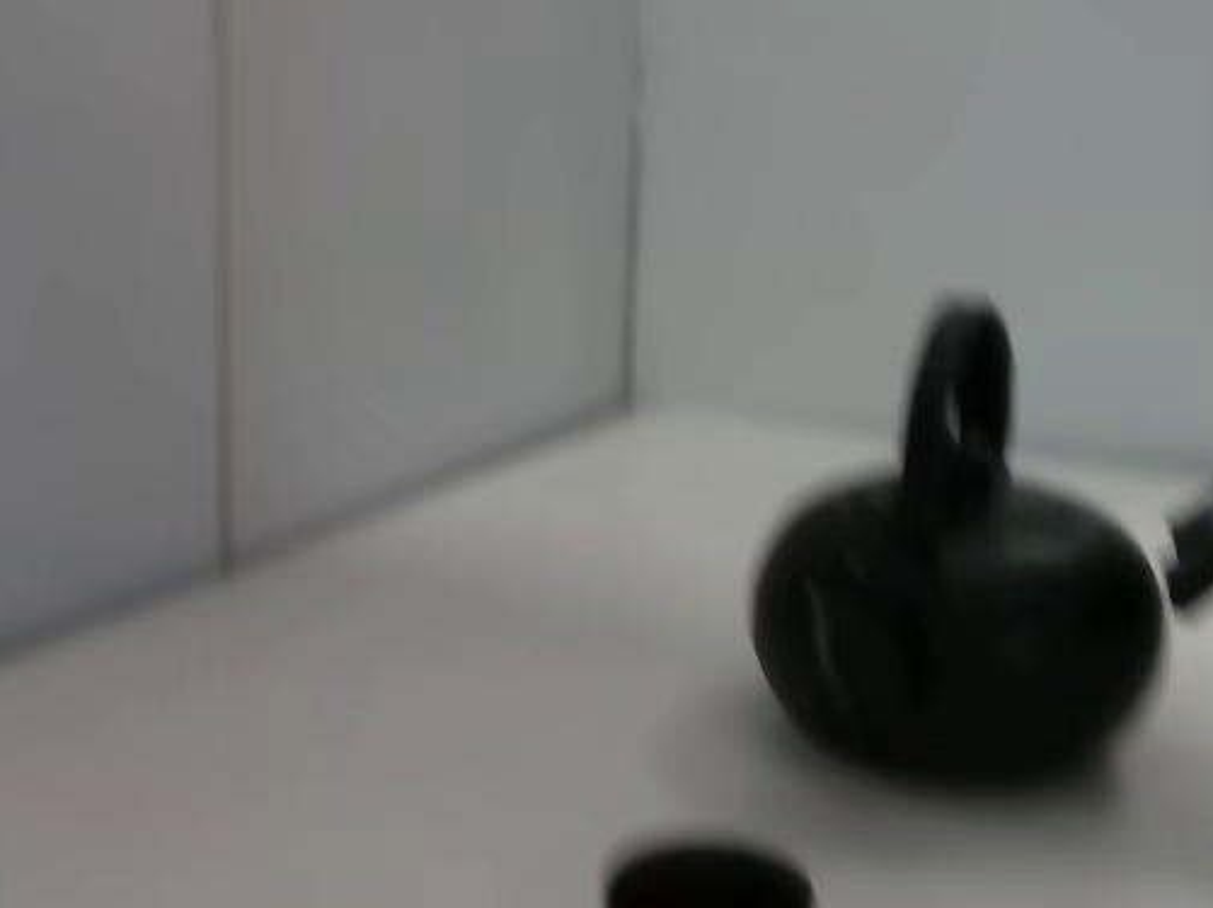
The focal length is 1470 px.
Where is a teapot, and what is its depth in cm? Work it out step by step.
Position in the image: (957, 630)
Edges: (847, 484), (1138, 696)
Size in pixels = √((1138 - 847)² + (696 - 484)²) = 360 px
True size ≈ 11.1 cm
Distance = focal length · true size / size in pixels = 1470 · 11.1 / 360 = 45.3 cm
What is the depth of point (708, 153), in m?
0.98
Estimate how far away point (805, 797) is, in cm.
46.6
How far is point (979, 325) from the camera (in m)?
0.49
